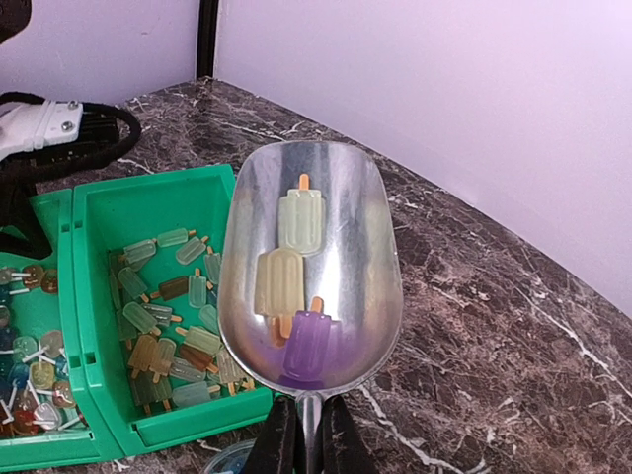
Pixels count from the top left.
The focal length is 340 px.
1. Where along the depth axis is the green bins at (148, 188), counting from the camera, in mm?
227 mm.
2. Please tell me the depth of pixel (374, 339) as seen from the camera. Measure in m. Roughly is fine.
0.10 m.
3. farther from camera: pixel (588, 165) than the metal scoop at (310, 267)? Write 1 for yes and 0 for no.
1
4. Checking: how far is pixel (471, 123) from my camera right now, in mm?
443 mm.
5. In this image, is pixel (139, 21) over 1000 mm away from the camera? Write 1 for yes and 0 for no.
0
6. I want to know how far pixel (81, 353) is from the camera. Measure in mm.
150 mm.
